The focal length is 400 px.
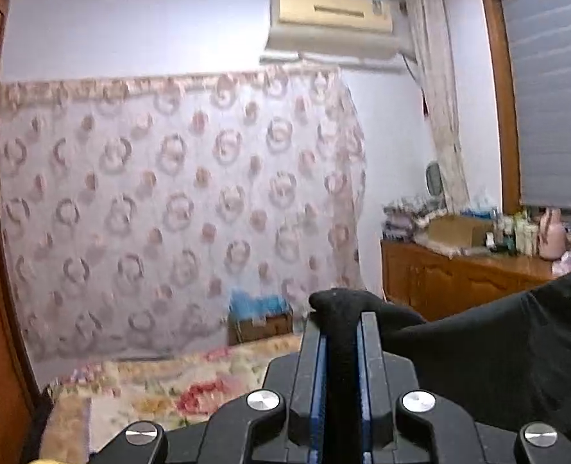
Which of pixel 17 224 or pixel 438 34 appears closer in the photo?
pixel 17 224

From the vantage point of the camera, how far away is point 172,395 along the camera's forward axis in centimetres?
120.2

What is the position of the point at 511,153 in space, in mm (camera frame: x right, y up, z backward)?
(1208, 436, -1890)

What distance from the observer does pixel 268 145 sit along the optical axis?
7.054 ft

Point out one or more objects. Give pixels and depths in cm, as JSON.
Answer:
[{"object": "floral bed", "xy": [172, 387], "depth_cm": 125.5}, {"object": "patterned curtain", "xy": [172, 208], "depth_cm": 202.2}]

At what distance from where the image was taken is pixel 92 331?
1907 millimetres

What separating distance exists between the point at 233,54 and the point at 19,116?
121.4cm

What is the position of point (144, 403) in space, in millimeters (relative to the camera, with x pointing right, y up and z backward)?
(-467, -541, -1149)

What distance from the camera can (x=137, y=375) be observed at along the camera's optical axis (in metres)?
1.325

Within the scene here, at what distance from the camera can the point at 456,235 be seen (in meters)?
1.904

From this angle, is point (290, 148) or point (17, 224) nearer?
point (17, 224)

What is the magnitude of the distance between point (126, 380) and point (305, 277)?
1.227 meters

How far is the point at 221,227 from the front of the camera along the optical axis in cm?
211.0

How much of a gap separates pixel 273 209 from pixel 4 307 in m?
1.476

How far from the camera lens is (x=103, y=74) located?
183.2cm

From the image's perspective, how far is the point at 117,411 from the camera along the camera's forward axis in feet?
3.536

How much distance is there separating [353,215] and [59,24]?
2041 mm
